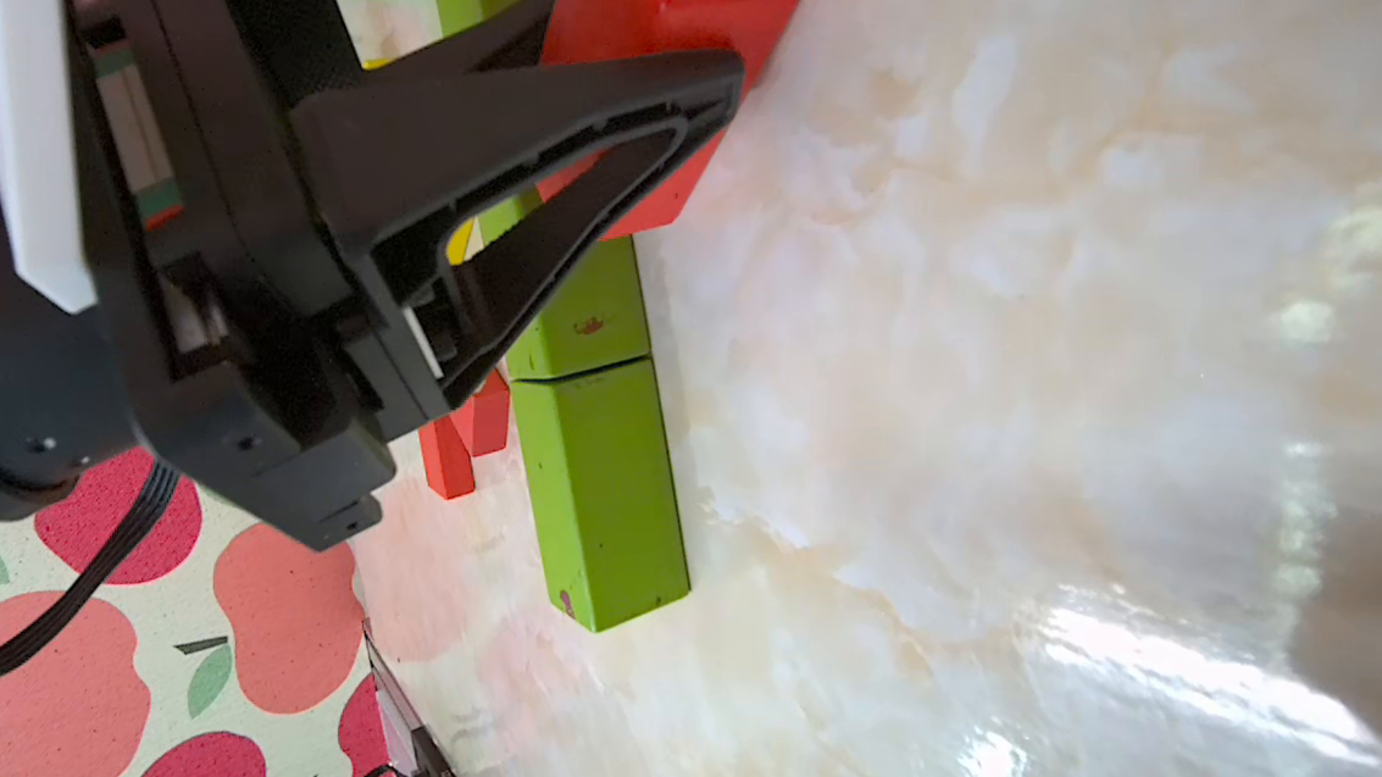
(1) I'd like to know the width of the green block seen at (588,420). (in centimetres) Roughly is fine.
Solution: 4 centimetres
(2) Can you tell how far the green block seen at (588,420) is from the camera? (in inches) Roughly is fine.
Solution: 8 inches
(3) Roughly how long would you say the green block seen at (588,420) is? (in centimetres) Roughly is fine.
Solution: 6 centimetres
